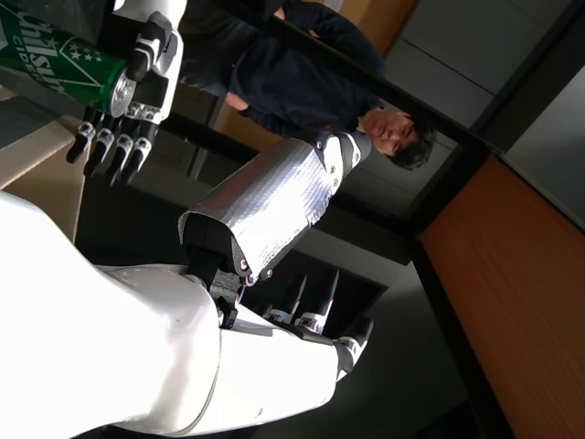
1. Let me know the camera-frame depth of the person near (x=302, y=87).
about 1.226 meters
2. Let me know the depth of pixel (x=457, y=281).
about 0.800 meters
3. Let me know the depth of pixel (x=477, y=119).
about 2.503 meters
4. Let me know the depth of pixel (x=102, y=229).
about 2.598 meters
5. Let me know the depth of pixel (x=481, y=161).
about 0.863 meters
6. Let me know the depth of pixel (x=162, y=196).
about 2.408 meters
